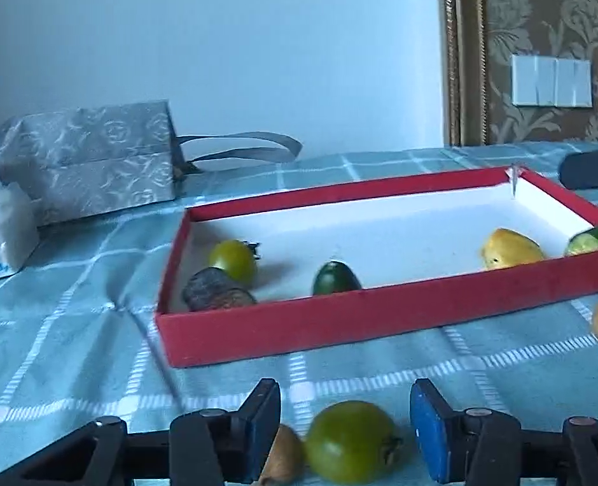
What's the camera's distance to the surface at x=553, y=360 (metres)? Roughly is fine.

0.22 m.

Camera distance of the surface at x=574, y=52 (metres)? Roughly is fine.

0.72 m.

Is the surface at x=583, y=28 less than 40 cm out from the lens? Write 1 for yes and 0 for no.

0

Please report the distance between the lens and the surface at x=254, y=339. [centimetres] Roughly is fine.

25 cm.

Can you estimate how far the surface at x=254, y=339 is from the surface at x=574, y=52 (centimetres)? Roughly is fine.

81 cm.

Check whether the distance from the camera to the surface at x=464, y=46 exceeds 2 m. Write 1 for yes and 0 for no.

0

